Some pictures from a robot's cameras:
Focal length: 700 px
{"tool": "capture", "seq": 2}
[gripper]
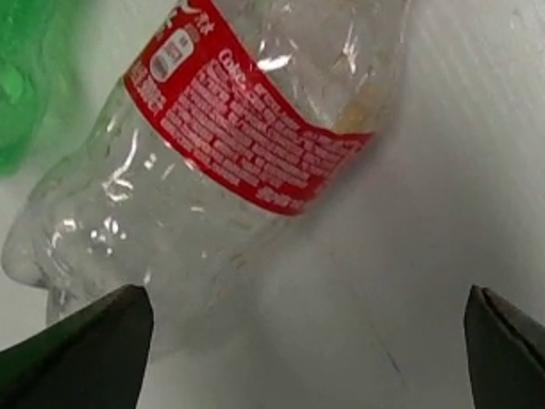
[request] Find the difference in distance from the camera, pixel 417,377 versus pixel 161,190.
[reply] About 4.5 centimetres.
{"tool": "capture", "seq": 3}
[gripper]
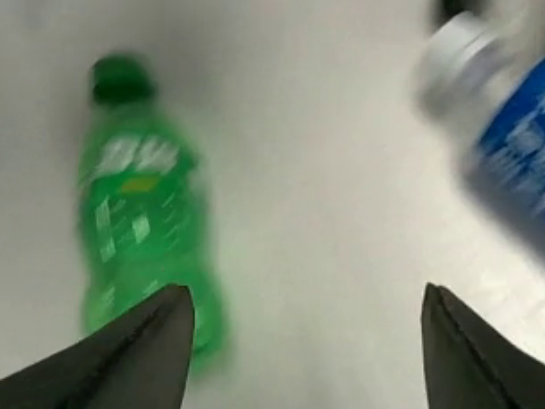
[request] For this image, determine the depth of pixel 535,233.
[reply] About 31.8 centimetres.
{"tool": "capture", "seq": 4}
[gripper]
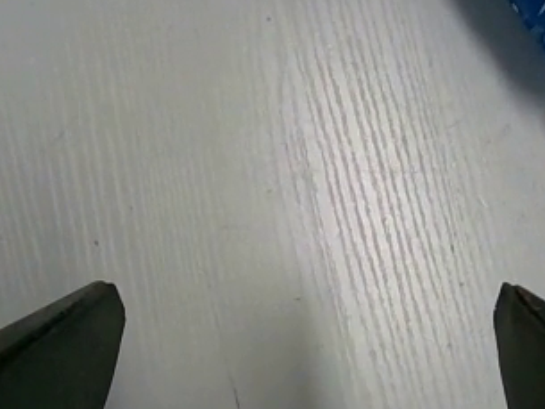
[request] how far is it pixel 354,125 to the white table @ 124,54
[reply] About 8.8 centimetres.
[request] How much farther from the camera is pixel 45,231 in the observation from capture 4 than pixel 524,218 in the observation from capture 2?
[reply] 5.2 centimetres.
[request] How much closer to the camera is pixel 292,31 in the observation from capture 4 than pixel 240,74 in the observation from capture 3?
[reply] 10.5 centimetres.
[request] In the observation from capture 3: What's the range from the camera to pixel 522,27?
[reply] About 30.4 centimetres.
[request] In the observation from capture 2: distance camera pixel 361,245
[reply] About 21.8 centimetres.
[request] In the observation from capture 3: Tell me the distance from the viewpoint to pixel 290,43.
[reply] About 36.9 centimetres.
